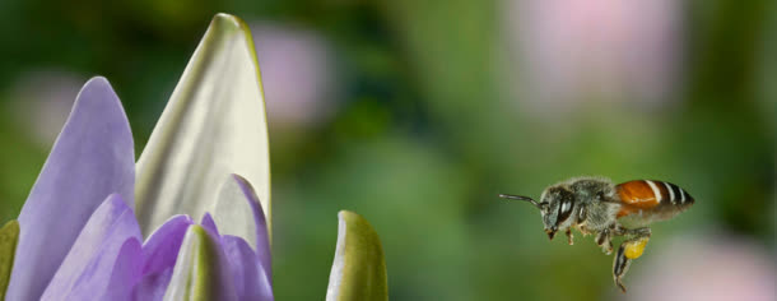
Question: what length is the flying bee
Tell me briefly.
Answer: Somewhere around 11 millimeters.

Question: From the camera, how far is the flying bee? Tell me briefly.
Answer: 81 millimeters or so.

